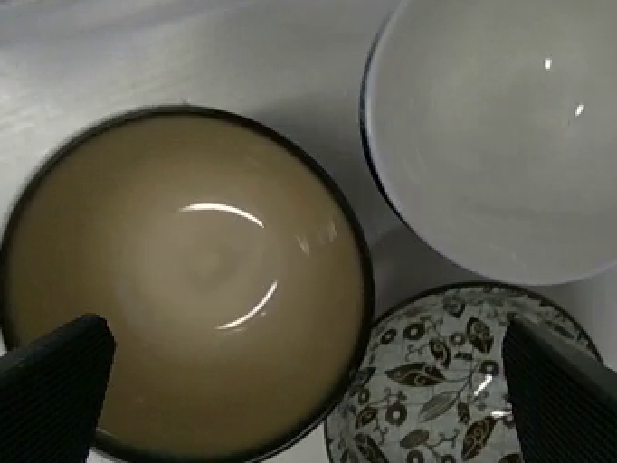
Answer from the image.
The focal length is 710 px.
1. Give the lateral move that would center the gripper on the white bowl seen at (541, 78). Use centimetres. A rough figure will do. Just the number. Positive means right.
9
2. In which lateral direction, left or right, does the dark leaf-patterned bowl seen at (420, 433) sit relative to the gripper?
right
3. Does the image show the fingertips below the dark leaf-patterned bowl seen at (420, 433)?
No.
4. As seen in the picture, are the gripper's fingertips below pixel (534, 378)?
No.
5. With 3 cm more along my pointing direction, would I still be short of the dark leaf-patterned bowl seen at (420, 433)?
Yes.
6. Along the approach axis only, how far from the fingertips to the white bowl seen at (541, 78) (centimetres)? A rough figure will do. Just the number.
15
